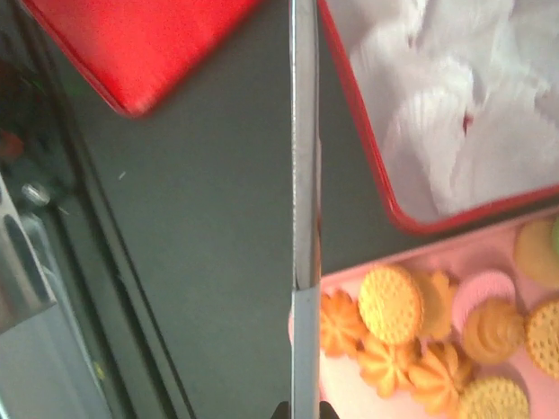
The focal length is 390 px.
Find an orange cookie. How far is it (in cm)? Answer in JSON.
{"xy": [343, 328], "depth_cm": 24.9}
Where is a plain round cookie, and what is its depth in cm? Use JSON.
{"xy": [553, 313], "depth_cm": 22.7}
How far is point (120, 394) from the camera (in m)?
0.287
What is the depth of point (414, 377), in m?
0.232
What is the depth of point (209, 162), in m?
0.297
